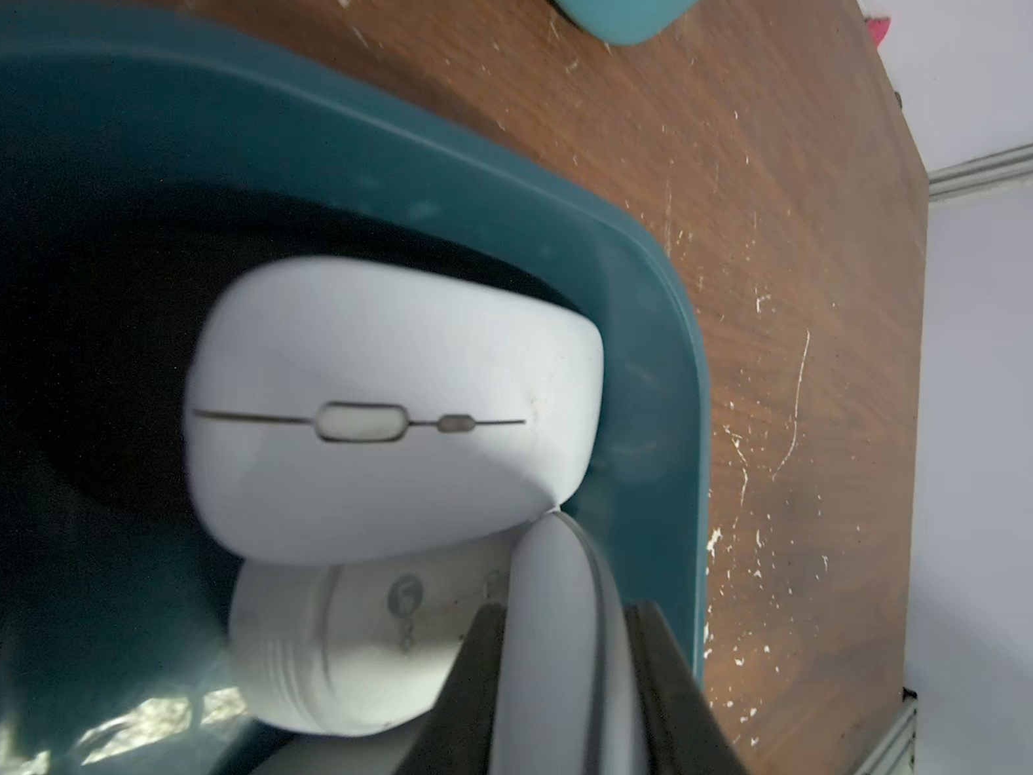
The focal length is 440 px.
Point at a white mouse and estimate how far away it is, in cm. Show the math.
Position in the image: (392, 397)
Opposite edges: (393, 266), (393, 553)
Apparent span = 553 - 266 = 287 px
True span ≈ 5.4 cm
Distance = focal length × true span / apparent span = 440 × 5.4 / 287 = 8.3 cm
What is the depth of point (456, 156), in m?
0.078
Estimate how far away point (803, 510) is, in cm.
34.7
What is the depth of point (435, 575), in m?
0.108
